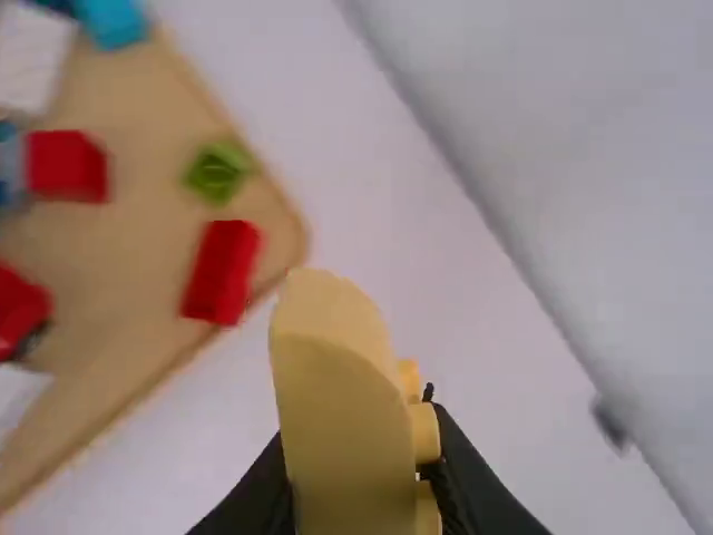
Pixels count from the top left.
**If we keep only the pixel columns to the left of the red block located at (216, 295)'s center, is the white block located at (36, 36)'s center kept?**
Yes

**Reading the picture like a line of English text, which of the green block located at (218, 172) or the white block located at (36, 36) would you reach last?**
The green block

